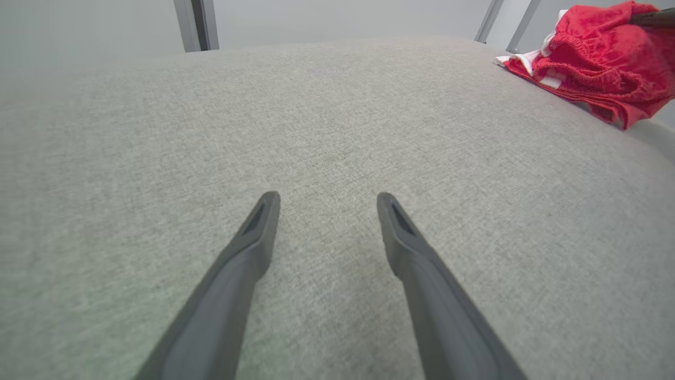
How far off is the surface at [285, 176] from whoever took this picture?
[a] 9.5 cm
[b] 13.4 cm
[b]
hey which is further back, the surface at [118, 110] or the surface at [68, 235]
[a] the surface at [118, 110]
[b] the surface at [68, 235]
[a]
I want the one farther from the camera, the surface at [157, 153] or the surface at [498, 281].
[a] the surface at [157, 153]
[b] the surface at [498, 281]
[a]
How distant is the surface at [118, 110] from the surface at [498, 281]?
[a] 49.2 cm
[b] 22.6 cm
[b]
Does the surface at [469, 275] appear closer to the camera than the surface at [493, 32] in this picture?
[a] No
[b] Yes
[b]
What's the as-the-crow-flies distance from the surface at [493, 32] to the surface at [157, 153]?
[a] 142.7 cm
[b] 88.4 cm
[a]
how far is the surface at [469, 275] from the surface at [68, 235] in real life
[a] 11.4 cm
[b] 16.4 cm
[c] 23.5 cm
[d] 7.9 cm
[b]
